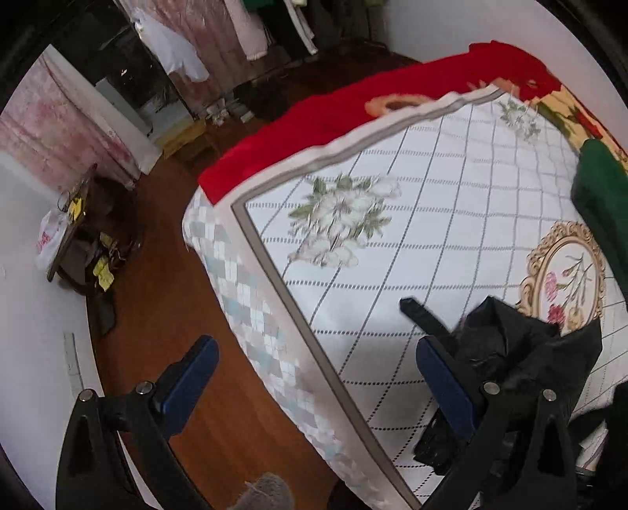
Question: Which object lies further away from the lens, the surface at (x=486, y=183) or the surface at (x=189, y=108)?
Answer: the surface at (x=189, y=108)

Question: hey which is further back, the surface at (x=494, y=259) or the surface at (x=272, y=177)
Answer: the surface at (x=272, y=177)

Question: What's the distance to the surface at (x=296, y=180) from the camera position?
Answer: 334 mm

